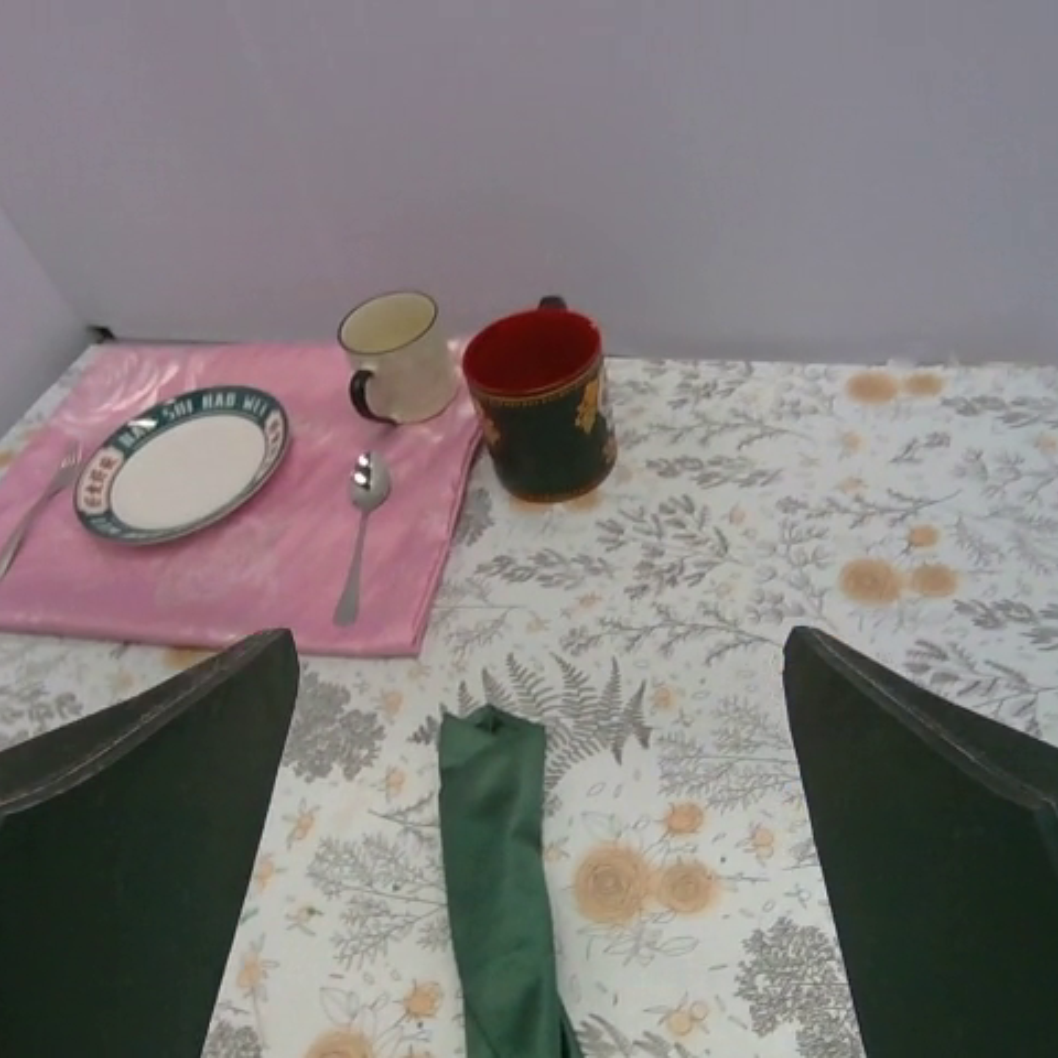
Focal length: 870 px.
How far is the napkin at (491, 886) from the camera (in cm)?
48.7
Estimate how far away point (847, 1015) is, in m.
0.42
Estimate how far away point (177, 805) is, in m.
0.10
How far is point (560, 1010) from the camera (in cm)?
43.4
